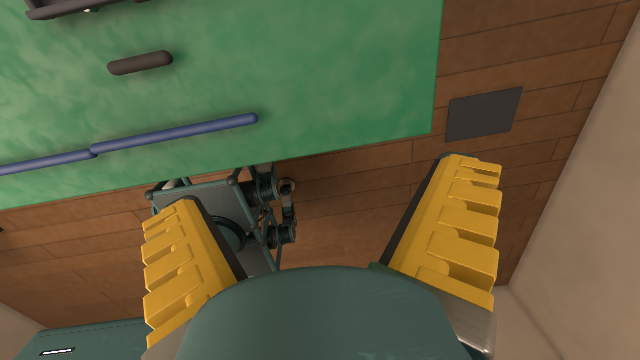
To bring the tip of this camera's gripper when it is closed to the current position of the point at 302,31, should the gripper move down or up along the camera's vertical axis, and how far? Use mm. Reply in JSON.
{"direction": "up", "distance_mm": 187}

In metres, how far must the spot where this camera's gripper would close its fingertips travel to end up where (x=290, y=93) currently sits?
0.236

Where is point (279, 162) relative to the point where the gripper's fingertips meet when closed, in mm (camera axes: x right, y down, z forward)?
(-213, -102, 1097)

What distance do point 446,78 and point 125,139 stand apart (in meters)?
1.141

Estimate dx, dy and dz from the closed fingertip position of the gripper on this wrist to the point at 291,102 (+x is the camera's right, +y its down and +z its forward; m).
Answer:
(-0.038, -0.118, 0.202)

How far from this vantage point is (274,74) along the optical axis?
29.9 centimetres

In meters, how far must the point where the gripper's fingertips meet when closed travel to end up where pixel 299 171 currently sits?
1.138

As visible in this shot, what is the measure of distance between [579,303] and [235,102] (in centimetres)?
207.9

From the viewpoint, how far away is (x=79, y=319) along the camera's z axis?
2040mm

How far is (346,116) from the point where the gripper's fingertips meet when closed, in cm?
24.1

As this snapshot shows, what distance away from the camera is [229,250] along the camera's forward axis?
79 mm

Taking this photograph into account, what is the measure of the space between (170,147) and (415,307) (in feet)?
1.322

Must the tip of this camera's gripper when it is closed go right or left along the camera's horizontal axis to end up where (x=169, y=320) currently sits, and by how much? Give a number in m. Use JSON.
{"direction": "left", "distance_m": 0.037}

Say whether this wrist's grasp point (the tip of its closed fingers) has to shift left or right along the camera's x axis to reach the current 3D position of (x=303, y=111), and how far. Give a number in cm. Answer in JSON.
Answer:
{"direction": "left", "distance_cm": 2.2}

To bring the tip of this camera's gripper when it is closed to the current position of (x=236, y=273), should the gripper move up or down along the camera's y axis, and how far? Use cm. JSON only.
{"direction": "down", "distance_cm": 1.9}

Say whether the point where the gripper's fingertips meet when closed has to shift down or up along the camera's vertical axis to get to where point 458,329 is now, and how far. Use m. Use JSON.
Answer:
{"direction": "down", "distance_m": 0.020}

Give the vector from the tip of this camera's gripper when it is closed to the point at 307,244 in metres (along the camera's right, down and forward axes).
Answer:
(-0.085, 0.434, 1.460)

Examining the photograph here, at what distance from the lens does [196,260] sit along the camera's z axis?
7.5cm

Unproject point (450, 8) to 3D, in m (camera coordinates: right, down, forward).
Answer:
(0.493, -0.648, 0.868)

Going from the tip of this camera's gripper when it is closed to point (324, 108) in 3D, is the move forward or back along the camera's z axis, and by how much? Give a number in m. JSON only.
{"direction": "forward", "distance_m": 0.208}
